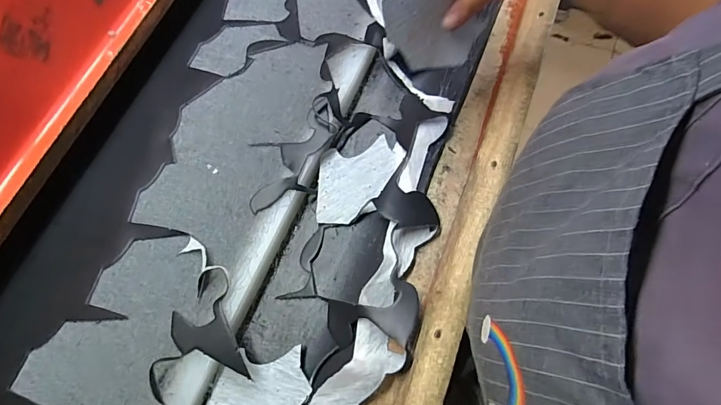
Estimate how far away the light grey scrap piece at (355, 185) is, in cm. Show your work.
Endpoints: (381, 134), (328, 225)
Real span: about 13.9 cm
Span in the image = sqrt((381 - 328)^2 + (225 - 134)^2) = 105 px
Focal length: about 400 px
Depth = focal length * real span / span in the image = 400 * 13.9 / 105 = 53.0 cm
